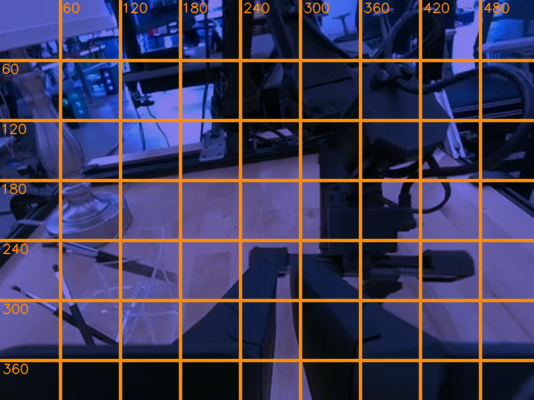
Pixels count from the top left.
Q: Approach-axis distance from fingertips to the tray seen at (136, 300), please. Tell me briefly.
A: The tray seen at (136, 300): 10.1 inches.
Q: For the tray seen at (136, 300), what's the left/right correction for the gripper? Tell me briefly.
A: It's 5.4 inches left.
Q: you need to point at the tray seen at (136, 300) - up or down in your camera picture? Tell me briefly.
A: Nudge it down.
